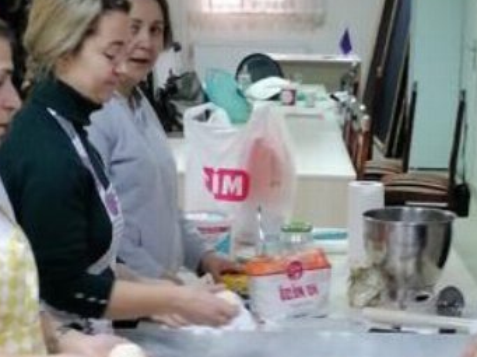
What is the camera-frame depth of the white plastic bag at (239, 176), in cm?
290.4
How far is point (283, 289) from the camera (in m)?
2.260
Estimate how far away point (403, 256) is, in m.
2.338
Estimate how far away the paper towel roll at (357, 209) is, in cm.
269.7
